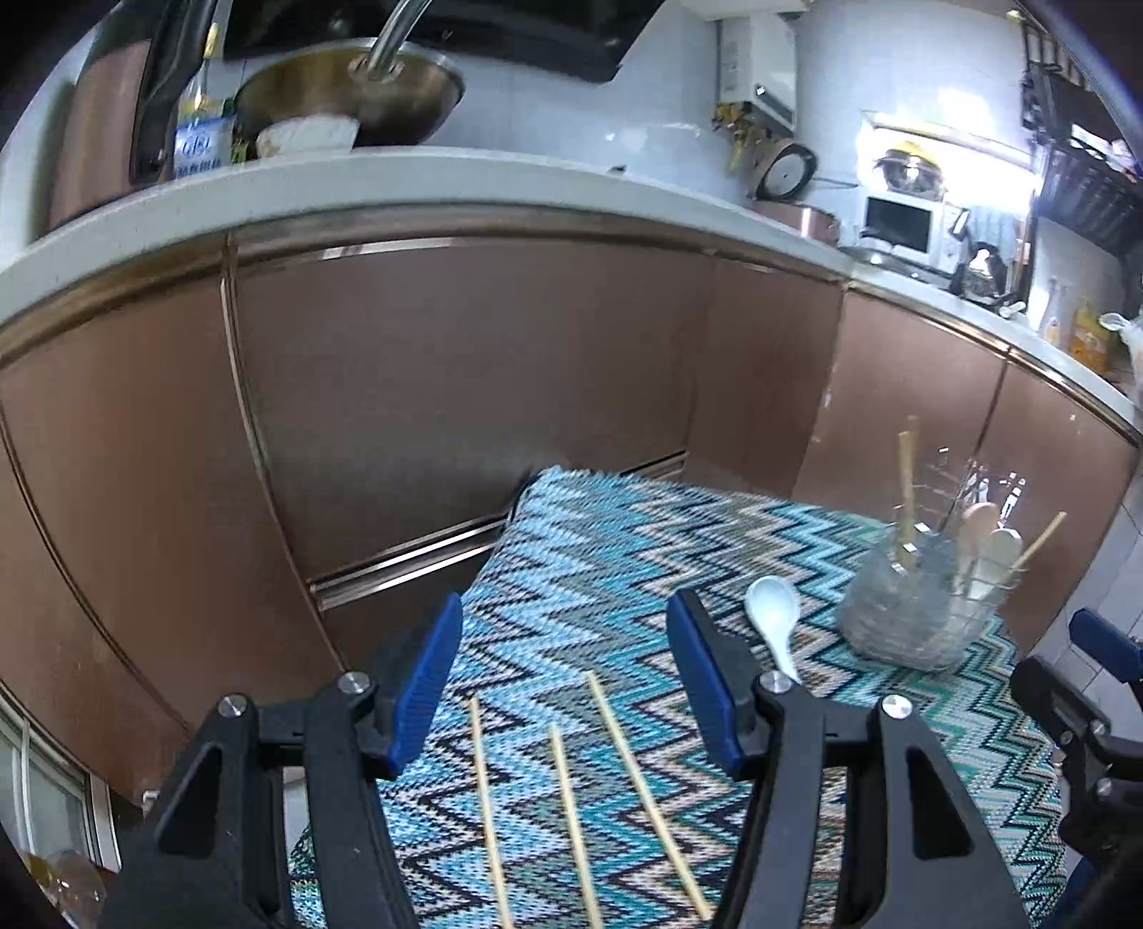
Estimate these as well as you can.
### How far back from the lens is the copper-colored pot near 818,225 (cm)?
107.4 centimetres.

